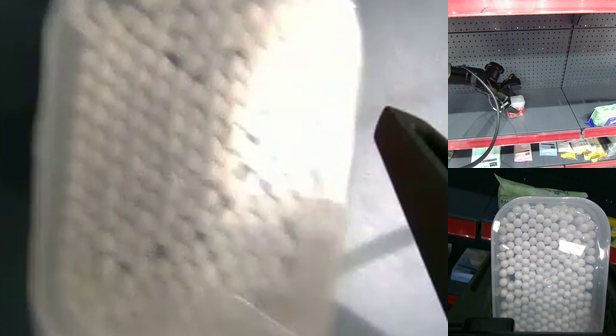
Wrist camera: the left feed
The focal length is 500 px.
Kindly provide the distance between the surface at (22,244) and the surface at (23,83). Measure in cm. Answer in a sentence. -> A straight line from the surface at (22,244) to the surface at (23,83) would be 6 cm long.
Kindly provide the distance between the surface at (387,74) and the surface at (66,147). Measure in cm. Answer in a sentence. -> A straight line from the surface at (387,74) to the surface at (66,147) would be 12 cm long.
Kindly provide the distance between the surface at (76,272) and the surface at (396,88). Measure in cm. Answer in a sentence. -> A straight line from the surface at (76,272) to the surface at (396,88) would be 12 cm long.
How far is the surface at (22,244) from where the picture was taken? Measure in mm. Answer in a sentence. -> In camera coordinates, the surface at (22,244) has a depth of 183 mm.
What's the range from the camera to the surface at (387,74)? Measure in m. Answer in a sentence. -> From the viewpoint of this photo, the surface at (387,74) is 0.18 m away.
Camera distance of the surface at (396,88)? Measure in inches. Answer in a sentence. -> From where the picture was taken, the surface at (396,88) is about 7 in away.
